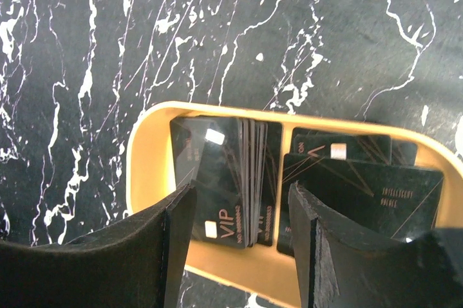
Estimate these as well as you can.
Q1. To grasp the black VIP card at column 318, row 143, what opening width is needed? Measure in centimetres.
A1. roughly 1.4 cm

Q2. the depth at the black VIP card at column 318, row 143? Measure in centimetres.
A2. 16.6 cm or so.

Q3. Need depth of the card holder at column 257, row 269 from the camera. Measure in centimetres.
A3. That's 17.6 cm.

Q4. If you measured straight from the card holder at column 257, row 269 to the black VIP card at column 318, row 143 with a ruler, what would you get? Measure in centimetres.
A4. Around 8.8 cm, point to point.

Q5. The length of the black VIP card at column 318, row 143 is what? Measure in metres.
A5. That's around 0.055 m.

